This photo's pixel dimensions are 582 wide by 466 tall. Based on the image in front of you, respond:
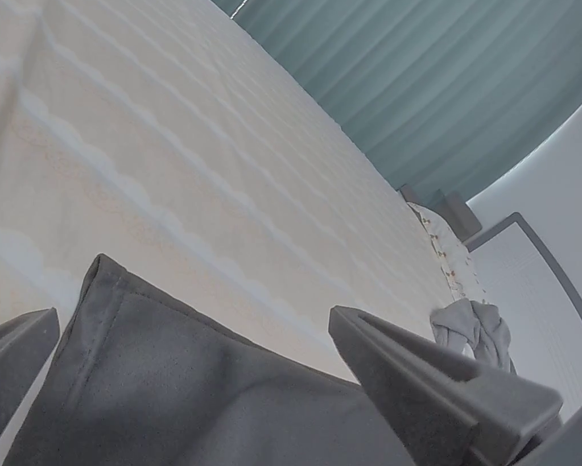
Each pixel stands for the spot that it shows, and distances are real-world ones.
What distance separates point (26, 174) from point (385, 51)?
59.46 inches

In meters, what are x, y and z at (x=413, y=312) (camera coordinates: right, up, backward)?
(0.222, -0.144, -0.543)

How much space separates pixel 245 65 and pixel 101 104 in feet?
1.618

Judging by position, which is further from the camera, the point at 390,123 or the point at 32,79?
the point at 390,123

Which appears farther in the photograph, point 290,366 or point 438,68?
point 438,68

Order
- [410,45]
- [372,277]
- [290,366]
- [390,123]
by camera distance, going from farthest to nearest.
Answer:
[390,123], [410,45], [372,277], [290,366]

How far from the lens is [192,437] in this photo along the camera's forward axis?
0.115 metres

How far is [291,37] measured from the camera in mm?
1178

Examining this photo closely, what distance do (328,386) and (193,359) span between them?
0.123m

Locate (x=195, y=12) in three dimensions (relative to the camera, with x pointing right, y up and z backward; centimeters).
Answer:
(-19.9, 53.0, -56.0)

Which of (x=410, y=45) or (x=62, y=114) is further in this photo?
(x=410, y=45)

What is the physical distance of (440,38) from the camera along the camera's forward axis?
1205 mm

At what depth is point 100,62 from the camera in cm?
18.7

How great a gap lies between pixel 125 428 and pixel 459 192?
209.0 cm

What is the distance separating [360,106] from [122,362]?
4.985ft

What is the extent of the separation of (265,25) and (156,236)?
1345mm

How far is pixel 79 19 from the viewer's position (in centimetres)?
18.8

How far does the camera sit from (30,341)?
2.54 inches

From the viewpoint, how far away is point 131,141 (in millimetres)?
179

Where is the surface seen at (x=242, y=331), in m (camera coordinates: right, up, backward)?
(-0.028, -0.062, -0.183)

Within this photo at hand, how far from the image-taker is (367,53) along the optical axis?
1.243 metres

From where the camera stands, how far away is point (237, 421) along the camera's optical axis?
14.0 centimetres

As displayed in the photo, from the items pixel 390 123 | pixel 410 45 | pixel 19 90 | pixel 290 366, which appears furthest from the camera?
pixel 390 123
